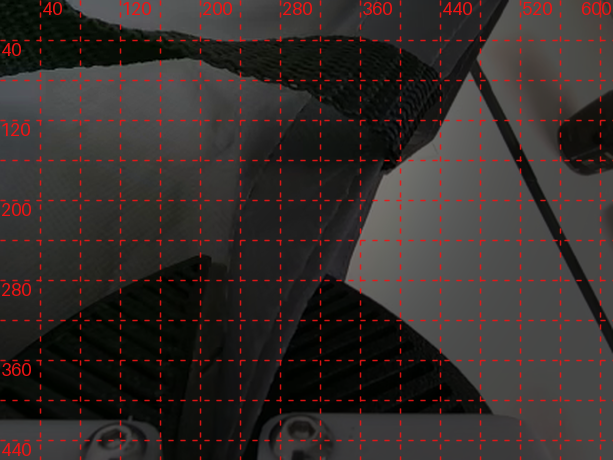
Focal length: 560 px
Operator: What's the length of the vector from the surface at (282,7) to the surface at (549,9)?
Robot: 0.511 meters
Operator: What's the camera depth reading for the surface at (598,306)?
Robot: 0.531 meters
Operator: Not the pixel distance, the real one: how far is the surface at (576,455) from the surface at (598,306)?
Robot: 0.143 meters
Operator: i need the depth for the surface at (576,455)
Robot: 0.461 meters
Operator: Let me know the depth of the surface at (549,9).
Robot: 0.644 meters
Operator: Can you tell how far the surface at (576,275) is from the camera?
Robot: 0.529 meters
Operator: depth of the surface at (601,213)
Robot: 0.577 meters
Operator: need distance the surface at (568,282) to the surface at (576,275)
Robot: 0.017 meters
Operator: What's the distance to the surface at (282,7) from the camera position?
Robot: 0.250 meters
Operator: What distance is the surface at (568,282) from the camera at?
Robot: 0.519 meters
